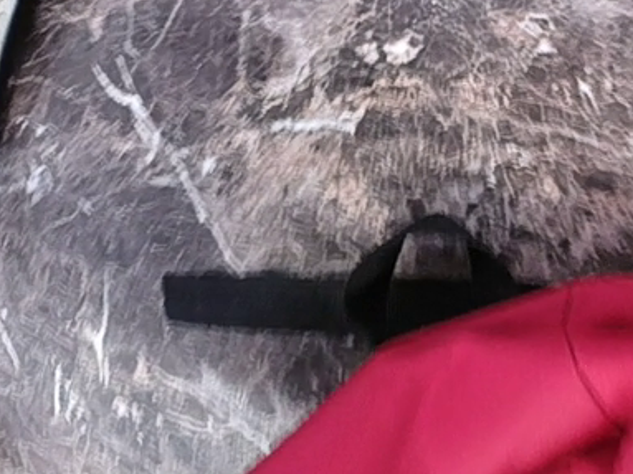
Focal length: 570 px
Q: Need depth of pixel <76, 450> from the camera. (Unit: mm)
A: 353
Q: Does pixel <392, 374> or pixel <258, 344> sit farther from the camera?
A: pixel <258, 344>
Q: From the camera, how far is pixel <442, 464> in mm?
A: 159
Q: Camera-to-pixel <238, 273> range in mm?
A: 266
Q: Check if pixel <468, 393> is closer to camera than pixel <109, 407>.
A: Yes
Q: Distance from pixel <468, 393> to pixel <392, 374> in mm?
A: 28
